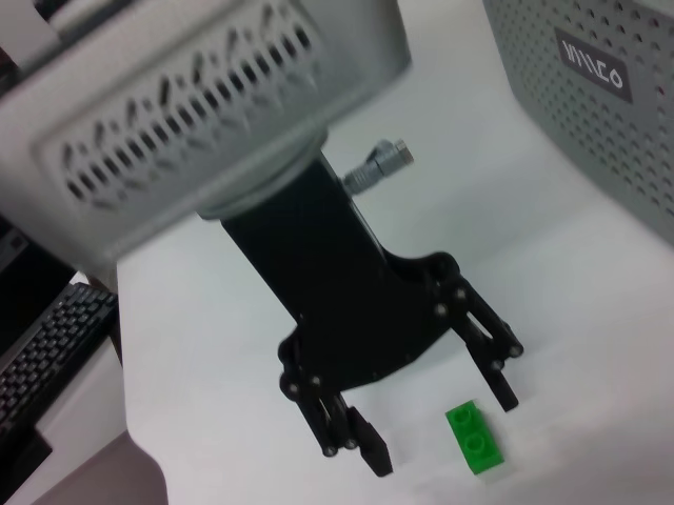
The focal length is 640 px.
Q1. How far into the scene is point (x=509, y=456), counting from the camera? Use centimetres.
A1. 29.9 cm.

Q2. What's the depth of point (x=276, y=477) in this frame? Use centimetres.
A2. 34.7 cm.

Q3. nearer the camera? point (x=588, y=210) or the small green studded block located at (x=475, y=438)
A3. The small green studded block located at (x=475, y=438).

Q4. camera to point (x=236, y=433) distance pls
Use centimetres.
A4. 37.8 cm.

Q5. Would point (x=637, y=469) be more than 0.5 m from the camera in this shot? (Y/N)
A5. N.

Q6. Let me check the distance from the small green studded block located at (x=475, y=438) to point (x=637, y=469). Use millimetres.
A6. 70 mm.

